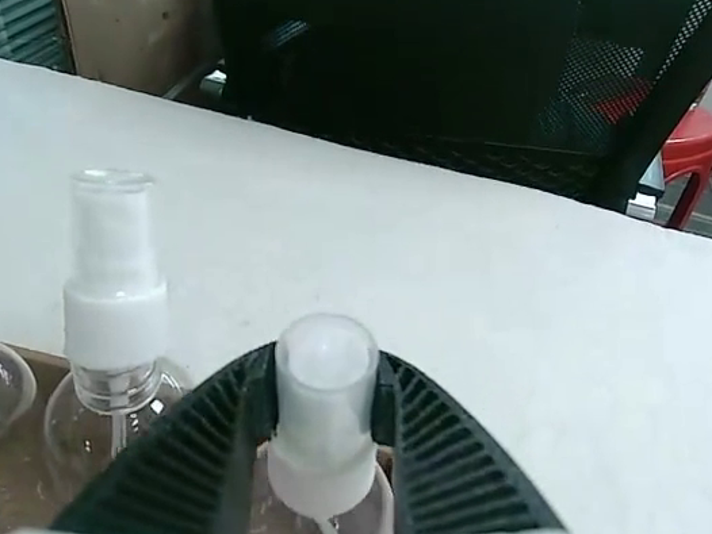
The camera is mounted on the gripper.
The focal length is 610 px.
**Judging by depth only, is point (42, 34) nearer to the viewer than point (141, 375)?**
No.

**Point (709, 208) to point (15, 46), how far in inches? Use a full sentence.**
Point (709, 208) and point (15, 46) sit about 67.4 in from each other.

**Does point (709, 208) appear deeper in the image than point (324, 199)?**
Yes.

